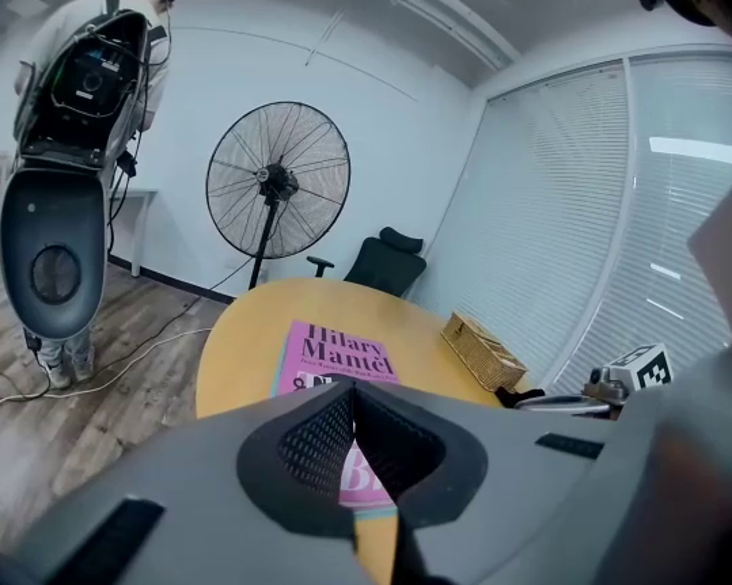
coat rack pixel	not found
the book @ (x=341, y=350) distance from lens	28.4 cm
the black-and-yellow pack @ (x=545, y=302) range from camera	no black-and-yellow pack visible
